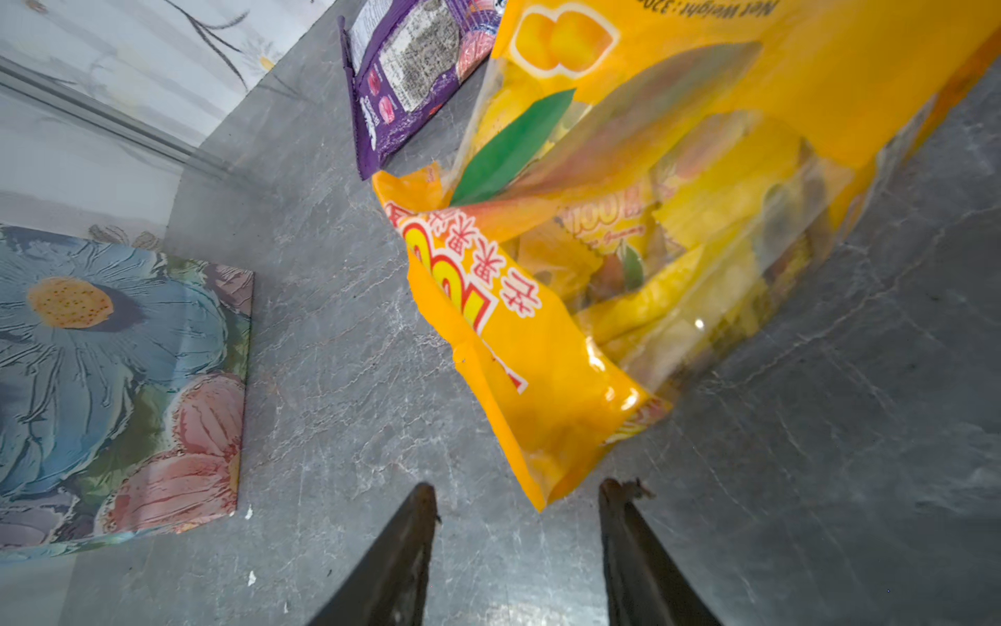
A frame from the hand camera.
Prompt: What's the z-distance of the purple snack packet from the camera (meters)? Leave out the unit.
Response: 0.235

